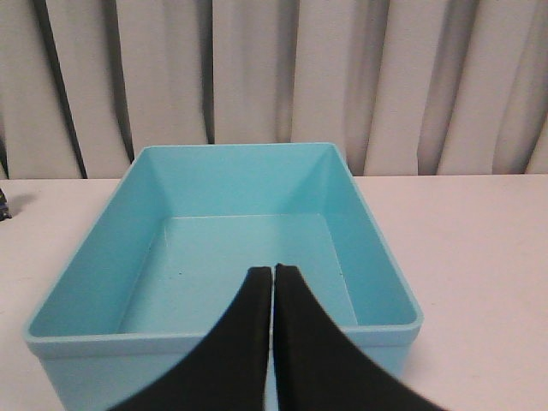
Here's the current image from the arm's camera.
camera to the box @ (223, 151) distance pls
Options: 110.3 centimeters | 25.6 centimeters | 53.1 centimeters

53.1 centimeters

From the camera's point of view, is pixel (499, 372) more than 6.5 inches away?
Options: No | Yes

Yes

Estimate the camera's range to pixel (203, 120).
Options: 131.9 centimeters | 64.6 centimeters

64.6 centimeters

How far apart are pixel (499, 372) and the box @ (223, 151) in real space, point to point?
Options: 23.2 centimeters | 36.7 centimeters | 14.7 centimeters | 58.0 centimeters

36.7 centimeters

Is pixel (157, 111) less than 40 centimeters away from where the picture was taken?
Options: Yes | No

No

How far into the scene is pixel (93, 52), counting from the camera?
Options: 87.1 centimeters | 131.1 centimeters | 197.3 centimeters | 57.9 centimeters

57.9 centimeters

